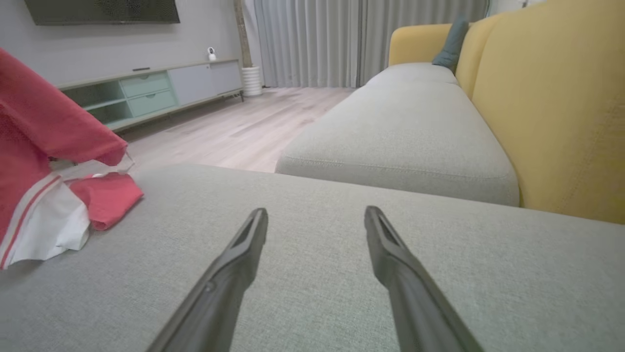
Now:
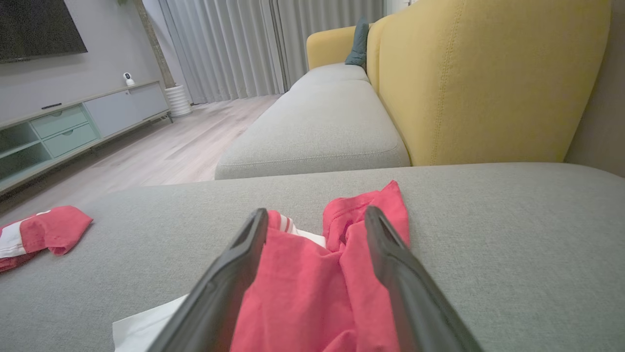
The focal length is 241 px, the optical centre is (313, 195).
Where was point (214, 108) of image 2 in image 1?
[283, 93]
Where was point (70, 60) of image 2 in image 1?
[163, 29]
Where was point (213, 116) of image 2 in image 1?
[281, 101]
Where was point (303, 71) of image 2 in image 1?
[381, 67]
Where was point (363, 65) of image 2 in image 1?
[452, 68]
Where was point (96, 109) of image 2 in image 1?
[178, 78]
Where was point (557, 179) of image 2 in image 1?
out of view
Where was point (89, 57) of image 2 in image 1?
[180, 28]
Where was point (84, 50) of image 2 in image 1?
[177, 20]
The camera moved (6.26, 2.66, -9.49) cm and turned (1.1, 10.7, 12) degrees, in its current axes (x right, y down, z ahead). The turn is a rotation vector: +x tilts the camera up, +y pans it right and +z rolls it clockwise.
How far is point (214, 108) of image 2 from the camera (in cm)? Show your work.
In image 1: (283, 93)
Lens distortion: small
Corrected for the turn = (283, 93) rotated by (-1.1, -10.7, -12) degrees = (215, 107)
Shift in x = 215 - 214 = 1 px, too small to triangulate
Depth by eye ≈ 339.4 cm
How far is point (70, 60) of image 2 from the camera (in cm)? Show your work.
In image 1: (163, 29)
Lens distortion: too large to triangulate
Depth by eye ≈ 212.3 cm
